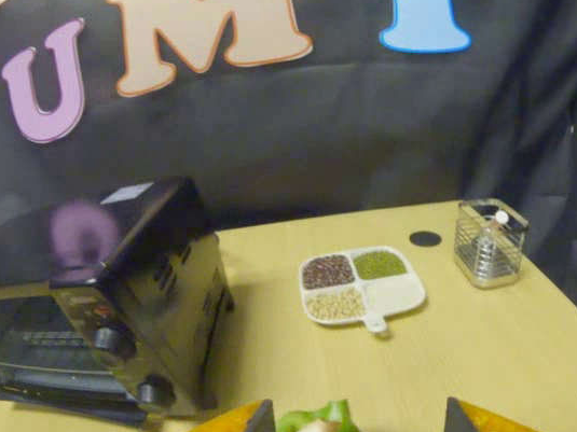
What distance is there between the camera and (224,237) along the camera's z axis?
63.2 centimetres

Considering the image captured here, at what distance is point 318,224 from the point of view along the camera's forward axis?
62.6 centimetres

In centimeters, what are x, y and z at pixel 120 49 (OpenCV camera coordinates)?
(-35.4, -38.8, 56.7)

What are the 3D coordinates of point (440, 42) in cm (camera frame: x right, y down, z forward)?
(25.5, -39.0, 54.9)

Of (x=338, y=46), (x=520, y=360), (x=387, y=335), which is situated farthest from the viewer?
(x=338, y=46)

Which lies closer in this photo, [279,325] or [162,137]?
[279,325]

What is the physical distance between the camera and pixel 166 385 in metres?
0.260

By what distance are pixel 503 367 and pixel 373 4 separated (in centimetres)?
67.8

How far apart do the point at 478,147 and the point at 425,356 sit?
0.532 meters

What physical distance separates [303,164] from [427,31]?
14.98 inches

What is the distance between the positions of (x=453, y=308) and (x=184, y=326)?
0.966 ft

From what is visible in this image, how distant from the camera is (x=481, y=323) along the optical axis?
0.327 metres

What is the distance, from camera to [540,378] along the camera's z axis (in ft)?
0.781

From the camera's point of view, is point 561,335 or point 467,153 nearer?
point 561,335

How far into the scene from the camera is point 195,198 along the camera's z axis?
41.6 centimetres

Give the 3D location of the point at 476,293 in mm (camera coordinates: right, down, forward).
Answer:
(227, 105, 377)

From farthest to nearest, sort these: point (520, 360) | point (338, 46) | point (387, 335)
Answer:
1. point (338, 46)
2. point (387, 335)
3. point (520, 360)

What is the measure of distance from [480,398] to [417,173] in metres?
0.523

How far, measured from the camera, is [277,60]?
591 mm

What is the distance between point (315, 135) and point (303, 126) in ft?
0.096

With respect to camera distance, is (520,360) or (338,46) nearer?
(520,360)

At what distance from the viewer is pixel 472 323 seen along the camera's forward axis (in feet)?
1.088

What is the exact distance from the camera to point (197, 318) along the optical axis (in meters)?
0.346
